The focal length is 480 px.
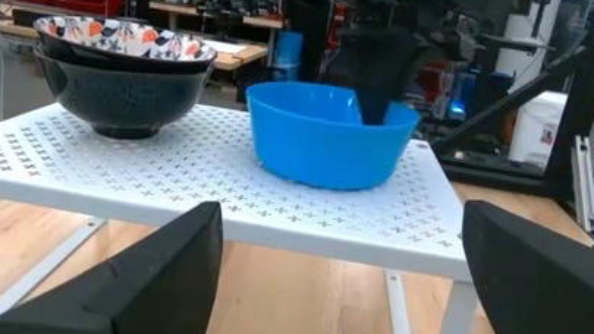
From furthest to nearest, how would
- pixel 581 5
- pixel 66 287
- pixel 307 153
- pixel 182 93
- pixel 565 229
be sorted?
1. pixel 581 5
2. pixel 565 229
3. pixel 182 93
4. pixel 307 153
5. pixel 66 287

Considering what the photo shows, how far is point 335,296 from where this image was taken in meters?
0.426

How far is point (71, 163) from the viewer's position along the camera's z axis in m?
0.277

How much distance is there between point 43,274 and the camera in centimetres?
39.7

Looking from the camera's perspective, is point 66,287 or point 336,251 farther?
point 336,251

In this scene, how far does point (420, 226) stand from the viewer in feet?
0.861

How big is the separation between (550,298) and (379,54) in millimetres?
276

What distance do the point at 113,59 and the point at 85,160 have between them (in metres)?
0.063

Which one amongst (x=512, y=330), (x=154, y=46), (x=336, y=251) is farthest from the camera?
(x=154, y=46)

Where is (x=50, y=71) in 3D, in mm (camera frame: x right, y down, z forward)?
(-157, -61, 300)

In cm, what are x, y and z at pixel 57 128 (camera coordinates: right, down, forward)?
(-16.4, -2.7, 32.7)

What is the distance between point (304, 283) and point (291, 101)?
174 millimetres

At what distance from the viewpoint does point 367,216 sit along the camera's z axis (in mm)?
266

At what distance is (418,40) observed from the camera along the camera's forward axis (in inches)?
12.70

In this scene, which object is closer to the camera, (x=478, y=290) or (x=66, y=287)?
(x=66, y=287)

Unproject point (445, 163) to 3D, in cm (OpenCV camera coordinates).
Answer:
(24.4, -0.7, 77.8)

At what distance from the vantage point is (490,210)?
0.099 metres

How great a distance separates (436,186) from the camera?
323 millimetres

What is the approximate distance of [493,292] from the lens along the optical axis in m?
0.093

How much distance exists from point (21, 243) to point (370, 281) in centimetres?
32.2

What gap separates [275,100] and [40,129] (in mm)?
161

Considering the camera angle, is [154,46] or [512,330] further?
[154,46]
